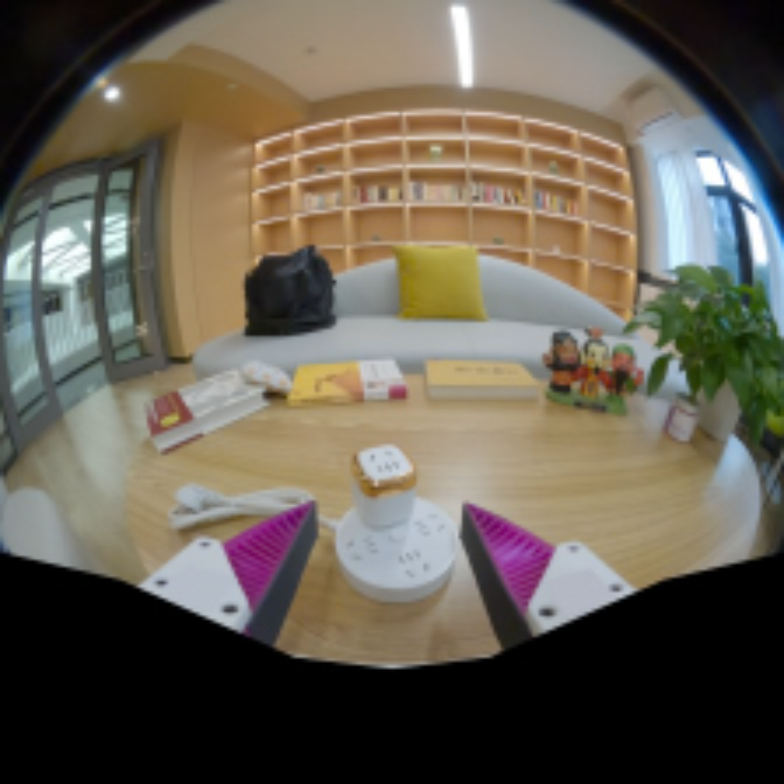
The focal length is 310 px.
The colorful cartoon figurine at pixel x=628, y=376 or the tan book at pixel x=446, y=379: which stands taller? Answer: The colorful cartoon figurine.
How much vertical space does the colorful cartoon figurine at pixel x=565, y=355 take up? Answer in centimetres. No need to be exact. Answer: Roughly 11 centimeters.
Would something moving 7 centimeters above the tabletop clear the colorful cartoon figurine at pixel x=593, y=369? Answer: Nope.
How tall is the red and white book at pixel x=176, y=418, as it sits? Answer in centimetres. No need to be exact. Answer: Roughly 4 centimeters.
